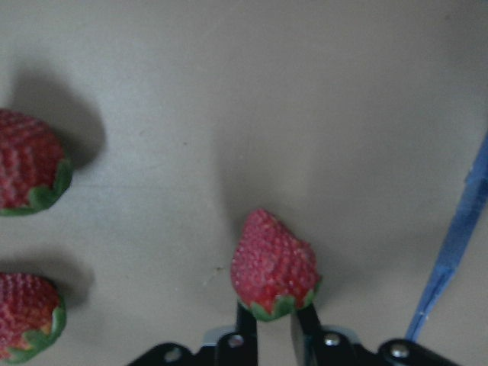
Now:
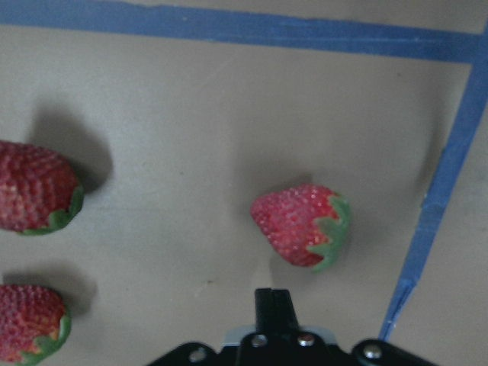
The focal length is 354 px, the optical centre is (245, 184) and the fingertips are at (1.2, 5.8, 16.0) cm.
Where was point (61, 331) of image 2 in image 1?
[54, 324]
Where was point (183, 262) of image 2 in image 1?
[189, 247]
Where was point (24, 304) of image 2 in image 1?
[12, 295]
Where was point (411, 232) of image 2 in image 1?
[450, 212]
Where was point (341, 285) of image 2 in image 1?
[369, 273]
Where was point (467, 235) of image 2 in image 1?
out of view
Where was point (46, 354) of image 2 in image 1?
[39, 349]
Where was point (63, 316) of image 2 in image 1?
[56, 307]
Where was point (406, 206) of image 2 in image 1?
[446, 181]
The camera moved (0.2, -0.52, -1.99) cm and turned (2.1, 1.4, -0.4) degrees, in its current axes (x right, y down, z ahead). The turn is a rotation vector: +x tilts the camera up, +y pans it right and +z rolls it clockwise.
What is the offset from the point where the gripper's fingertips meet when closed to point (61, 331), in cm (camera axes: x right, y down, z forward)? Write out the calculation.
In image 1: (54, 324)
Lens distortion: small
With the camera's turn undone = (54, 324) rotated by (-2.1, -1.4, 0.4) degrees = (39, 340)
Shift in x = 39 − 61 = -22 px
Pixels from centre = 39 − 245 = -206 px
Depth = (focal length × move right − pixels from centre × move ahead) ÷ shift = (354 × 0.2 − (-206) × (-1.99)) ÷ (-22) = (70.8 − 409.94) ÷ (-22) = -339.14 ÷ (-22) = 15.4 cm
Right of the camera = (x − centre x) × depth ÷ focal length = (61 − 245) × 15.4 ÷ 354 = -8.0 cm
Down from the camera = (y − centre y) × depth ÷ focal length = (331 − 184) × 15.4 ÷ 354 = 6.4 cm
Offset = (right, down, depth) − fingertips = (-8.0, 6.4, 15.4) − (1.2, 5.8, 16.0) = (-9.2, 0.6, -0.6) cm
Between the fingers? no
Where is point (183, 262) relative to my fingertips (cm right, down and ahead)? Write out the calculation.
In image 1: (189, 247)
Lens distortion: small
With the camera's turn undone = (189, 247) rotated by (-2.1, -1.4, 0.4) degrees = (179, 260)
Shift in x = 179 − 183 = -4 px, too small to triangulate
Depth by eye ≈ 15.8 cm
Right of the camera = (x − centre x) × depth ÷ focal length = (183 − 245) × 15.8 ÷ 354 = -2.8 cm
Down from the camera = (y − centre y) × depth ÷ focal length = (262 − 184) × 15.8 ÷ 354 = 3.5 cm
Offset = (right, down, depth) − fingertips = (-2.8, 3.5, 15.8) − (1.2, 5.8, 16.0) = (-4.0, -2.3, -0.2) cm
Between the fingers? no
